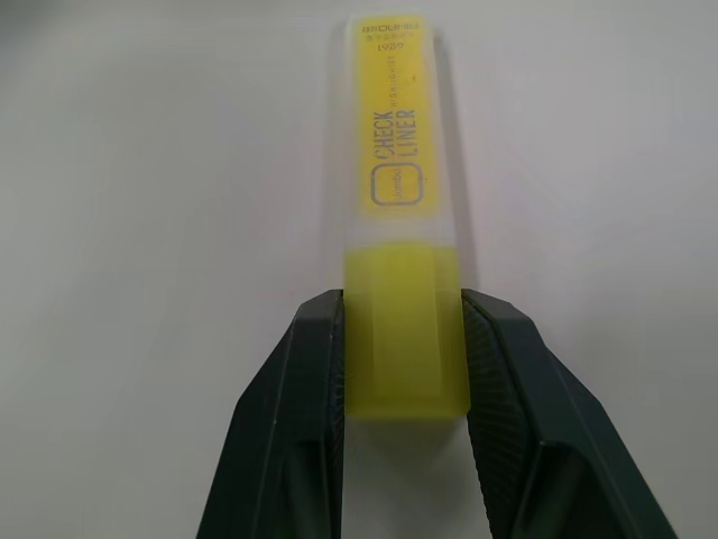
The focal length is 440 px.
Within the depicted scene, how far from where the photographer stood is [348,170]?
0.343ft

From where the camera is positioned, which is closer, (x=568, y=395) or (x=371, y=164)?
(x=568, y=395)

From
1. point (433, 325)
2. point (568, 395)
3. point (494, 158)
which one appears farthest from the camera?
point (494, 158)

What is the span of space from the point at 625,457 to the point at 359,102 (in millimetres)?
92

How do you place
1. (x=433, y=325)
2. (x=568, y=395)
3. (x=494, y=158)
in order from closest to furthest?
(x=568, y=395) < (x=433, y=325) < (x=494, y=158)

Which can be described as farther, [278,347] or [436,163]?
[436,163]

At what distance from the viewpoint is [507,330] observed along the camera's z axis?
72 millimetres

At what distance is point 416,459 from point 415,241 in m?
0.05

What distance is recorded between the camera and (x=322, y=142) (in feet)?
0.43

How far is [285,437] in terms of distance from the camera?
0.06 metres

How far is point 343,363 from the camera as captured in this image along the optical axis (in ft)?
0.27

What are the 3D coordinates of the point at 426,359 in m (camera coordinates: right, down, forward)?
(0.014, 0.017, 0.084)

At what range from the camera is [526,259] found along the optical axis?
4.34 inches

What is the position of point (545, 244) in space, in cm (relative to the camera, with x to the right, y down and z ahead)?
(4.9, -0.6, 11.1)

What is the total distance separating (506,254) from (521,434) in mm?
59

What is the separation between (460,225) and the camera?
116 millimetres

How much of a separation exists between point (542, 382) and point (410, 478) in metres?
0.04

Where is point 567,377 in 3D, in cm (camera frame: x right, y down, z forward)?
(3.2, 1.6, 6.5)

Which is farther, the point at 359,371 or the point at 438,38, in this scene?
the point at 438,38

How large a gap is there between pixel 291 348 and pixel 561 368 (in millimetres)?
42

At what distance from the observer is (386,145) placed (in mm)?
105

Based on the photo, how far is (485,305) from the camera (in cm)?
8.1

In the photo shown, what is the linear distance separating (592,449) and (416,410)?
0.03 meters
